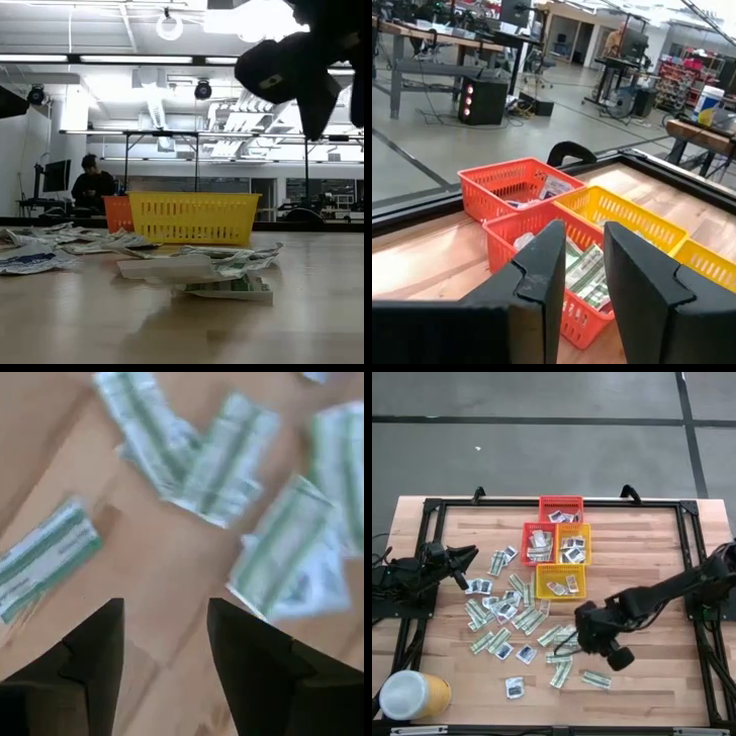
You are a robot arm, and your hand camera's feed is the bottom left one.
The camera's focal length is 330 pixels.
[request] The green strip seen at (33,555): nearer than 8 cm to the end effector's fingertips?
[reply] no
